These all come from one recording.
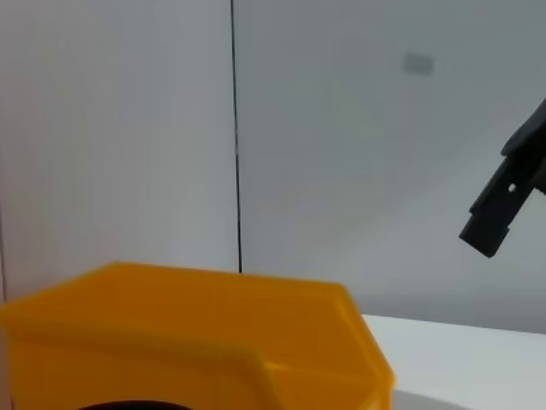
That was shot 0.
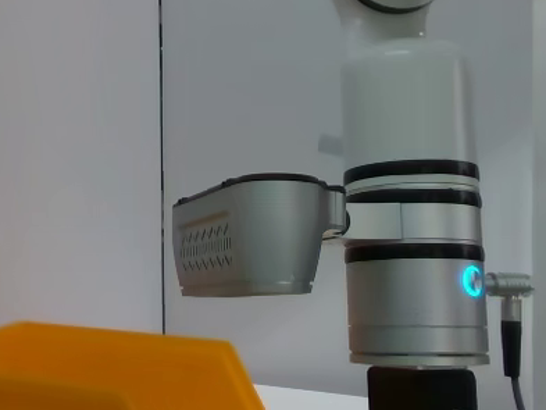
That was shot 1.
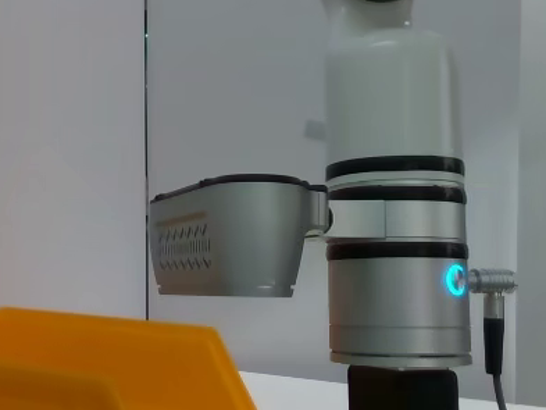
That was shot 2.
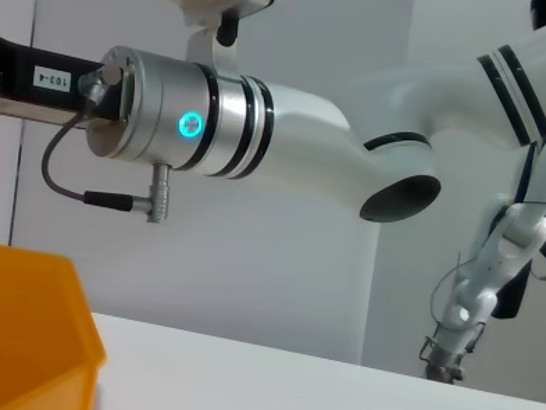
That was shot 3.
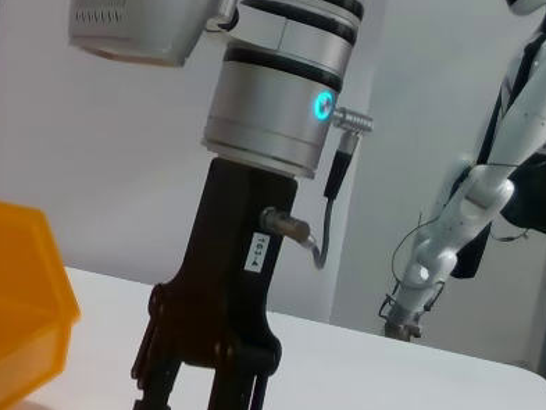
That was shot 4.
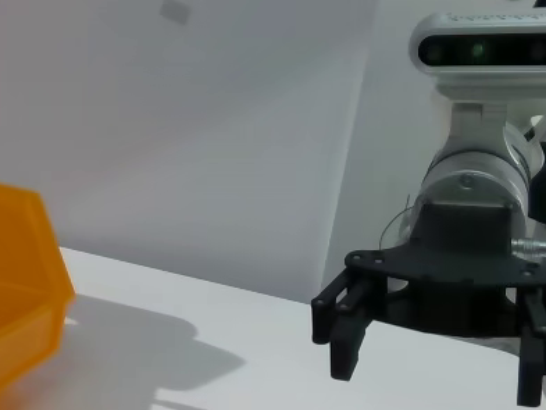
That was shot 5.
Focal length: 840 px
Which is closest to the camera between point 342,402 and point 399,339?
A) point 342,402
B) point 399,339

A

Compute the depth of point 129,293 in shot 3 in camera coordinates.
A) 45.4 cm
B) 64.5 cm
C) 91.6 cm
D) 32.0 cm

C

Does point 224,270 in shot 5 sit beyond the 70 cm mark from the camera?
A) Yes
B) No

A

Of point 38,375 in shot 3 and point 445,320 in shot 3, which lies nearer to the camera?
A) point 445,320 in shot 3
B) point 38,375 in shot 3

B

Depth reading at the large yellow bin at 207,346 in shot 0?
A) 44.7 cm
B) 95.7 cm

A

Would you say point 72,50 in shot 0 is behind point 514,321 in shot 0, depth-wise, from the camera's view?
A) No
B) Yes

A

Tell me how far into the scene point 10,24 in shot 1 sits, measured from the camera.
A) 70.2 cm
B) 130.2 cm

A

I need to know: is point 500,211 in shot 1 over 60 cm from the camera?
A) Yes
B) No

A

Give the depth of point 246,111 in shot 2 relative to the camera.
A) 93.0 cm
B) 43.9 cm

A

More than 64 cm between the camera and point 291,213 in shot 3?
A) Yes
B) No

A

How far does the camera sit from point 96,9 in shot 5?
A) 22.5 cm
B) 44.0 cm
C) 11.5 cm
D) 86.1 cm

D

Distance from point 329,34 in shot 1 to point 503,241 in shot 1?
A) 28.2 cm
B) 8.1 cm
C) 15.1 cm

A

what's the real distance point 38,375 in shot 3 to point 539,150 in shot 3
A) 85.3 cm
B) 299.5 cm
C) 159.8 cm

C

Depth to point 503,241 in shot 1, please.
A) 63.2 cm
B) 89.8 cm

B

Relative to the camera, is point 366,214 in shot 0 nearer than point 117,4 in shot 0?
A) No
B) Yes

A

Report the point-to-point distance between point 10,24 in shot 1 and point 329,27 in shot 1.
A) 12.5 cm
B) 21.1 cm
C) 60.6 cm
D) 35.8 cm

D

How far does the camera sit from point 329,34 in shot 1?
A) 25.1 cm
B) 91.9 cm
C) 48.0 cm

B

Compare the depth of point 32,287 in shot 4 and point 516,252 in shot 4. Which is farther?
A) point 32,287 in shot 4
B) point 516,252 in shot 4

B

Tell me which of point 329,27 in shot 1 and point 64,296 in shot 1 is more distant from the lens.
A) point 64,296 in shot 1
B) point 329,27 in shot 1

B

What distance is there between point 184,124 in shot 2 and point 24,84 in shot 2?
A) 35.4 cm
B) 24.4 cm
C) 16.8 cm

B

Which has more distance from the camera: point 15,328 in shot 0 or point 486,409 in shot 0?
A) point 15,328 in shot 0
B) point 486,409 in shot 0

B

